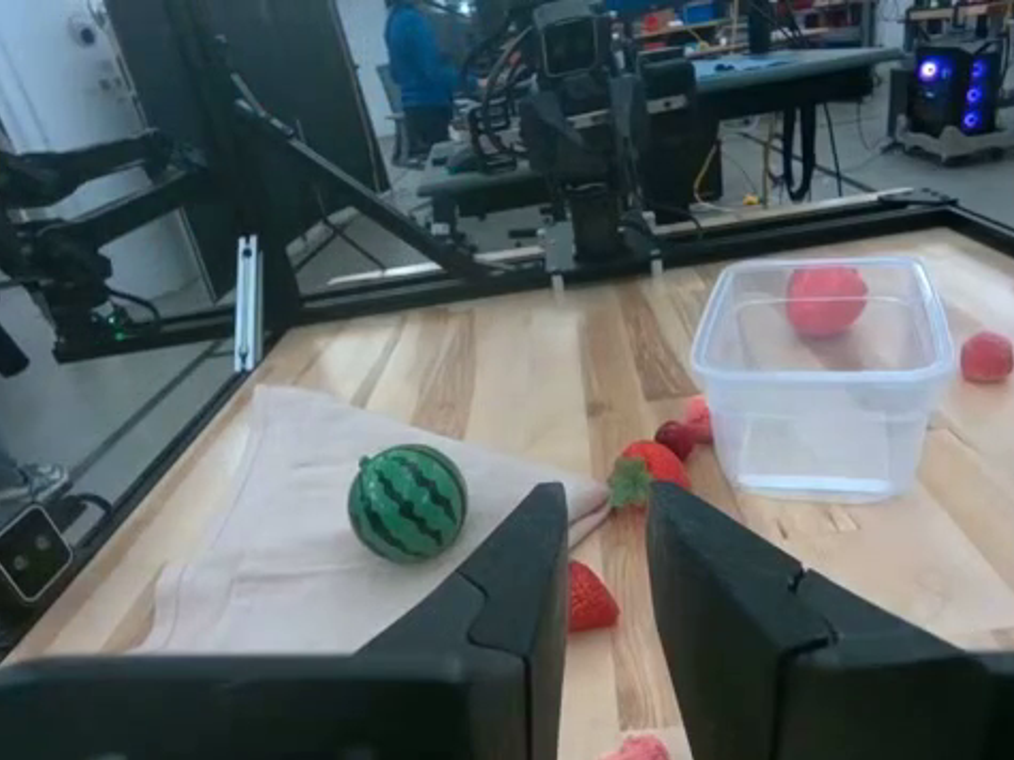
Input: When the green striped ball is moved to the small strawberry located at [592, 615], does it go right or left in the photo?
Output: right
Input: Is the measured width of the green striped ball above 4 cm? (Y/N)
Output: Y
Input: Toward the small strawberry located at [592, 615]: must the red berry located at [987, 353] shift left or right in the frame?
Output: left
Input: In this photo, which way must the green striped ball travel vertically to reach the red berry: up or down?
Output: up
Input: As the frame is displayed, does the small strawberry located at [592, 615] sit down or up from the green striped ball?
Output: down
